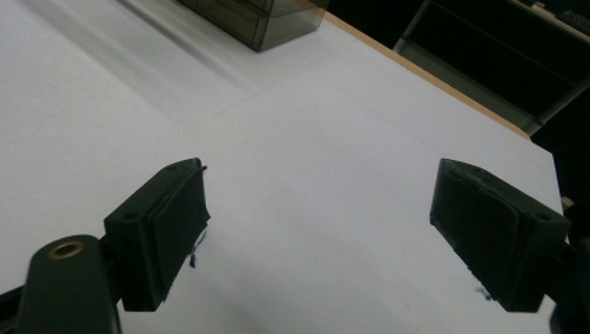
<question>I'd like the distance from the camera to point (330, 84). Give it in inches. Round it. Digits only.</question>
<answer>12</answer>
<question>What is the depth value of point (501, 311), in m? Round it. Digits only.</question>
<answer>0.19</answer>
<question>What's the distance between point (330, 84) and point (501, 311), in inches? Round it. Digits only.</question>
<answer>9</answer>
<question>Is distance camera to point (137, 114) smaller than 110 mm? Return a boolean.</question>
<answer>false</answer>
